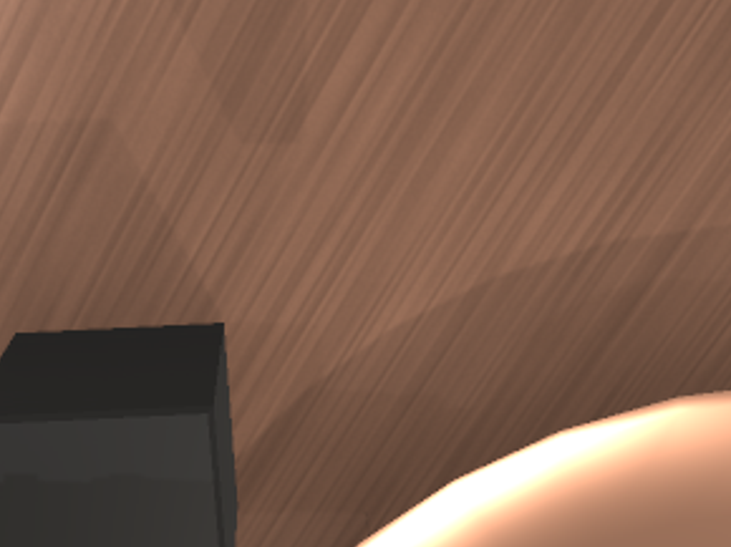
Is the block seen at (107, 475) nearer the camera than the point at (623, 139), or is it the reverse?
Answer: the block seen at (107, 475)
How much distance separates the camera from the point at (112, 417)?
Answer: approx. 15.6 cm
Need depth of the point at (64, 402) from the camera.
Answer: approx. 15.9 cm
From this vantage point, how far off is the point at (671, 187)?
Answer: approx. 19.0 cm
From the camera, how far is the point at (66, 313)?
Answer: approx. 18.8 cm
Let me know the depth of the point at (626, 339).
Answer: approx. 19.8 cm
